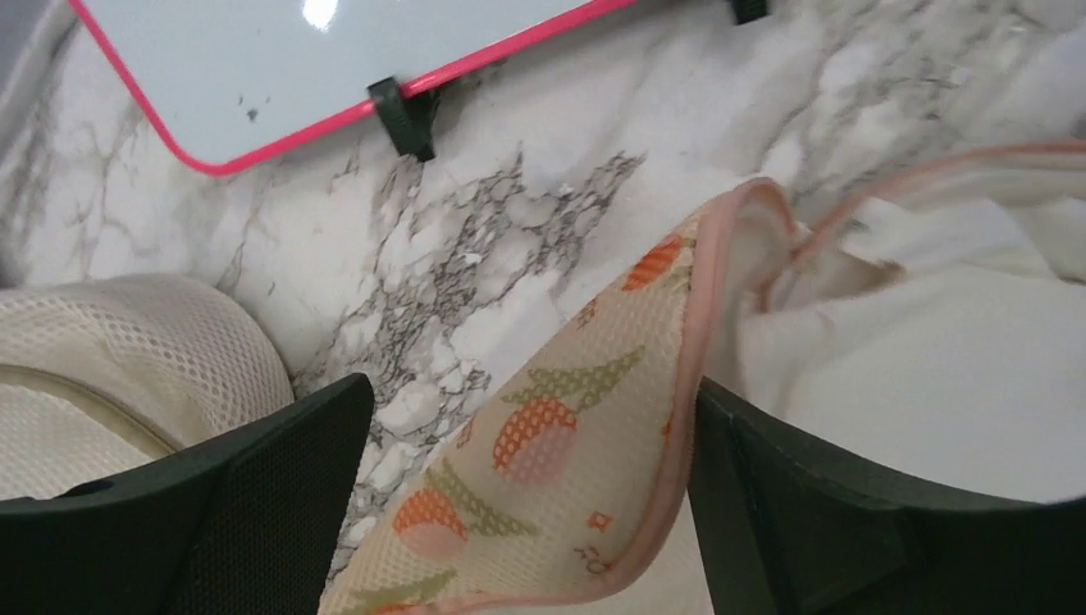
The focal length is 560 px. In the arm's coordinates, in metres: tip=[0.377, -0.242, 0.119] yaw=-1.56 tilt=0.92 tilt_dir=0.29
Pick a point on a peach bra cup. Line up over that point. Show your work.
Peach bra cup: pixel (564, 434)
Where the gripper would land: (606, 356)
Error right in the picture ≈ 0.017 m (measured in the arm's xy plane; from this camera angle, the point appears left of the landing spot)
Error up in the picture ≈ -0.009 m
Picture right, in the arm's axes = (cos(yaw), sin(yaw)) = (cos(-1.56), sin(-1.56)) = (0.011, -1.000)
Picture up, in the arm's axes = (-sin(yaw), cos(yaw)) = (1.000, 0.011)
Move = error right × picture right + error up × picture up = 0.017 × (0.011, -1.000) + (-0.009) × (1.000, 0.011) = (-0.009, -0.017) m
Goal = tip + move = (0.377, -0.242) + (-0.009, -0.017) = (0.368, -0.259) m
Length of the move = √((-0.009)² + (-0.017)²) = 0.019 m
Lined up before moving (within 0.02 m)? 0.019 < 0.02, so yes
